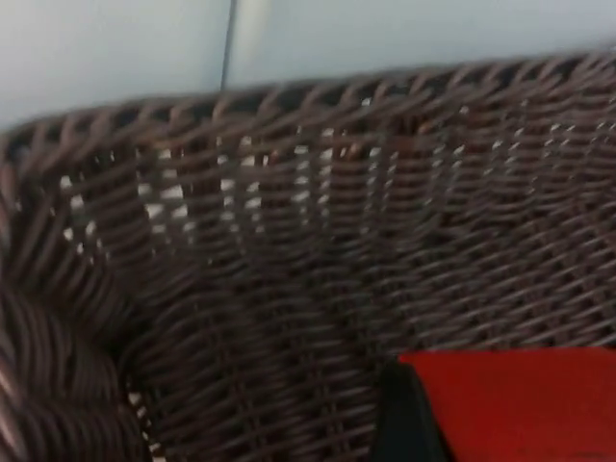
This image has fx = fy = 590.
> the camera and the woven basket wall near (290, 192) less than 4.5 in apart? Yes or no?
No
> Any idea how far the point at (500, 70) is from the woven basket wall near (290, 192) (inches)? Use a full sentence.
The segment joining the point at (500, 70) and the woven basket wall near (290, 192) has a length of 2.9 in.
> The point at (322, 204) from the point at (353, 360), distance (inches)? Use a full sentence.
Taking depth into account, the point at (322, 204) and the point at (353, 360) are 2.0 in apart.
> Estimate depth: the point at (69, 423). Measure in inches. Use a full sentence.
The point at (69, 423) is at a depth of 5.1 in.
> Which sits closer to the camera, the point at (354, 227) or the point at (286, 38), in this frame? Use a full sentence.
Between the point at (354, 227) and the point at (286, 38), the one closer to the camera is the point at (354, 227).
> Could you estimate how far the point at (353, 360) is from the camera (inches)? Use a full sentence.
The point at (353, 360) is at a depth of 7.4 in.
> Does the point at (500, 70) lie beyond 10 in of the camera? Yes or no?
No
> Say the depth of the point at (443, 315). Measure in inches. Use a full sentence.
Relative to the camera, the point at (443, 315) sits at a depth of 8.0 in.
